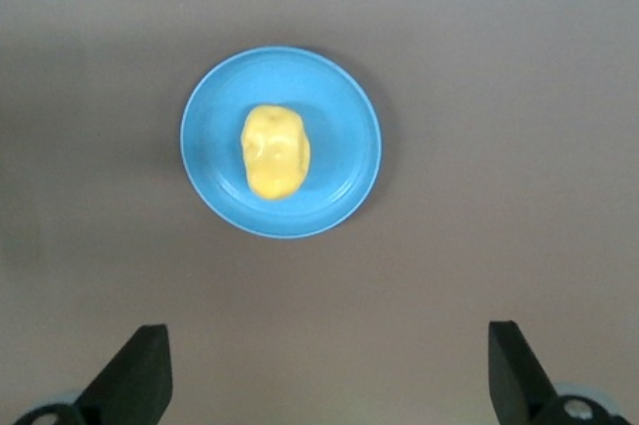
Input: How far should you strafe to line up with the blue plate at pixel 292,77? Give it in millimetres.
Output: left: 57 millimetres
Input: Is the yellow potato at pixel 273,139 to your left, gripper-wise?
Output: yes
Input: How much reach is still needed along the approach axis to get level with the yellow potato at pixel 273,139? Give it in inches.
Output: about 13.4 inches
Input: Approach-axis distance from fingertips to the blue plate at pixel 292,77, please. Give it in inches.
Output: about 14.9 inches
